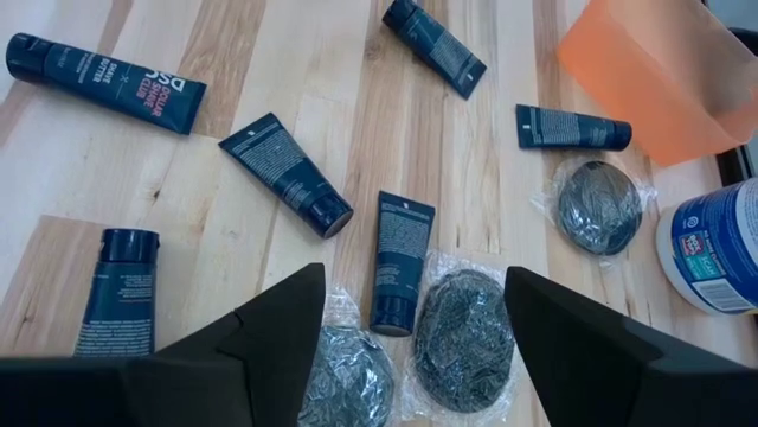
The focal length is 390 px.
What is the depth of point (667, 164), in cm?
38.8
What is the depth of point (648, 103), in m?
0.362
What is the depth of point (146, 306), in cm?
21.2
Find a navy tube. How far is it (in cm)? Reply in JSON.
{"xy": [137, 90], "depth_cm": 25.3}
